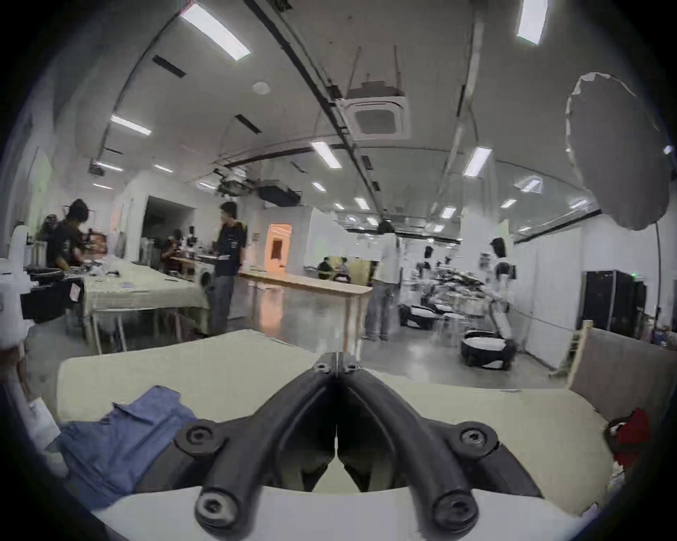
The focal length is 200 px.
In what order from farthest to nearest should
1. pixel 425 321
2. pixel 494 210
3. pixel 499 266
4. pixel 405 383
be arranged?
pixel 494 210
pixel 425 321
pixel 499 266
pixel 405 383

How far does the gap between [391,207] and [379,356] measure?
8.23m

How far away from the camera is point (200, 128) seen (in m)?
4.73

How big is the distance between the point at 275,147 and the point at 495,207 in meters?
7.58

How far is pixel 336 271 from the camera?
24.210ft

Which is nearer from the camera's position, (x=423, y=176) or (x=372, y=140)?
(x=372, y=140)

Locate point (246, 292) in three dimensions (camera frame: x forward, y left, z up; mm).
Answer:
(2708, 1345, -311)

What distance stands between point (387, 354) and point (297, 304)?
2.88 metres

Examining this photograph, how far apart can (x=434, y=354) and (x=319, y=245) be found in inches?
247.32

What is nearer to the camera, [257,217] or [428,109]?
[428,109]

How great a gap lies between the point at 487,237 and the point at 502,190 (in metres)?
3.04

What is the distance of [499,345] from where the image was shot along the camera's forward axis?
5.431 feet

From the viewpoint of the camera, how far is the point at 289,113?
4507 millimetres

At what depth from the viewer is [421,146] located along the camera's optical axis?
5.18m

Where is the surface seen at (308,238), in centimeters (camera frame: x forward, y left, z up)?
(717.7, 110.5, 118.7)

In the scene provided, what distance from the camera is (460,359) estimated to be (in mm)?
2069

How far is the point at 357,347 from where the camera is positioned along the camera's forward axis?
93.13 inches

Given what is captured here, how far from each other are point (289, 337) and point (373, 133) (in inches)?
135.92

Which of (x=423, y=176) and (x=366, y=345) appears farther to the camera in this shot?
(x=423, y=176)

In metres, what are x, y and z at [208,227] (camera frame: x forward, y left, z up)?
(6.133, 4.687, 1.554)

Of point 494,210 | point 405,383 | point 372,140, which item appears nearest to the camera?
point 405,383

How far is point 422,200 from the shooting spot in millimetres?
8326

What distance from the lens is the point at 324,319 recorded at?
11.999 ft
